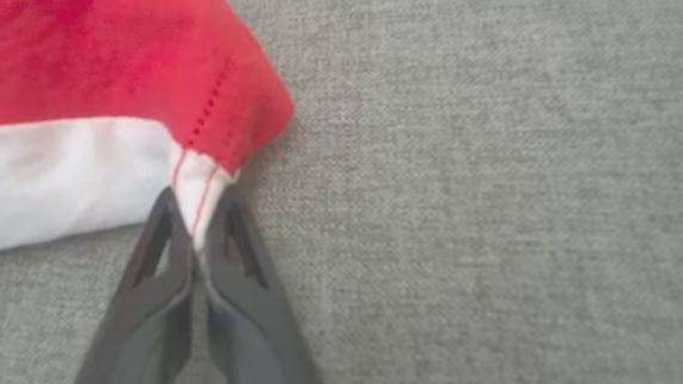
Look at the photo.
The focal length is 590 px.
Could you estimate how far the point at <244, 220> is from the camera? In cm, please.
9.0
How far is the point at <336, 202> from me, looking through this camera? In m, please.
0.107
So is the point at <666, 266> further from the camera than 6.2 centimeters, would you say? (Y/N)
Y
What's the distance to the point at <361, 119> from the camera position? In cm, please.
11.6
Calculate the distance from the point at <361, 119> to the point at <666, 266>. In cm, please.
5.5
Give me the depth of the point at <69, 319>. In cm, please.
10.0
